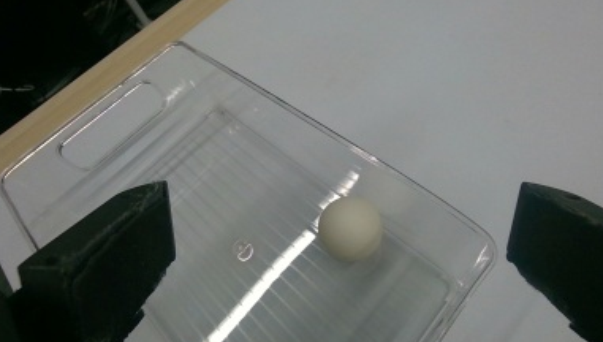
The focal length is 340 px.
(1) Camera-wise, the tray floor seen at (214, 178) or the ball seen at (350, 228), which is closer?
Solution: ball
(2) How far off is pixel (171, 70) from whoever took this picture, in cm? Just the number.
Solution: 38.1
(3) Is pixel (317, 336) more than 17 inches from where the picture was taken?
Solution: No
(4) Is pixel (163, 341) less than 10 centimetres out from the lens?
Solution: No
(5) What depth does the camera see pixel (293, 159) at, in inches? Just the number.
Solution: 11.3
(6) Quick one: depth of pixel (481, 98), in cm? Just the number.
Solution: 27.8
